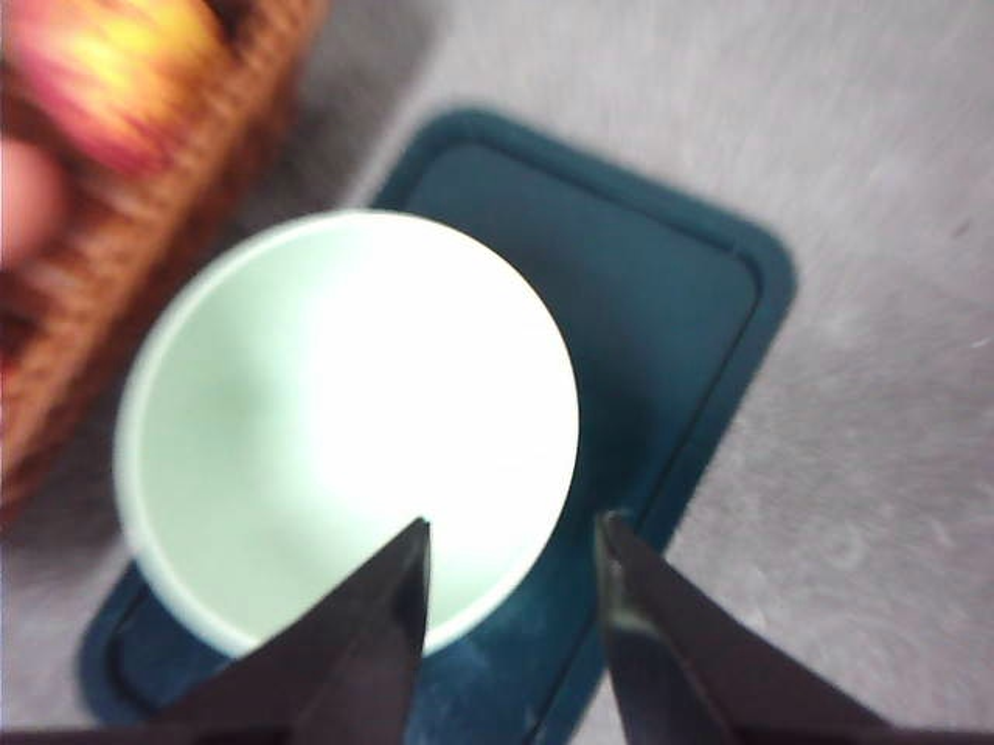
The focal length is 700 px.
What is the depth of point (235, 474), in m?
0.235
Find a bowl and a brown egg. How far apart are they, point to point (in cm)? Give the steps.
Bowl: pixel (361, 373), depth ~ 25.0 cm
Brown egg: pixel (36, 202), depth ~ 26.7 cm
Difference across the image ~ 14.2 cm
Depth difference = 26.7 - 25.0 = 1.7 cm
Total distance = sqrt(difference across the image**2 + depth difference**2) = sqrt(14.2**2 + 1.7**2) = 14.3 cm
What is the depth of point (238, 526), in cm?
22.9
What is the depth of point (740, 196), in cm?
27.2
